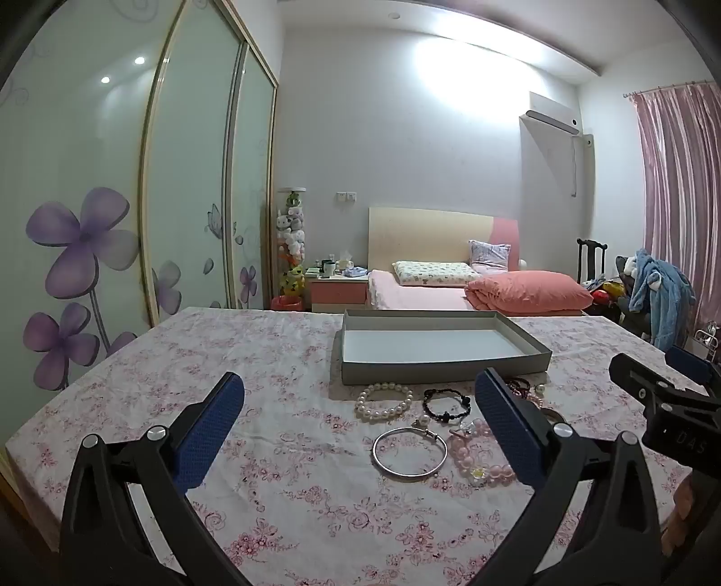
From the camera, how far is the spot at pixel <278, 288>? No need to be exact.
243 cm
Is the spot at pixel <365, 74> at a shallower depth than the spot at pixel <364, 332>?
No
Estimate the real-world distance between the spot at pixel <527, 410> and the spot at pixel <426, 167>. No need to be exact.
258 cm
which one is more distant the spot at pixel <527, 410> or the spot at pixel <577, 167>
The spot at pixel <577, 167>
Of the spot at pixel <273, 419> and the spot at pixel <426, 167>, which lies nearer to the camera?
The spot at pixel <273, 419>
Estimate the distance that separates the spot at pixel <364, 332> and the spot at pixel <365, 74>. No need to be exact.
265 cm
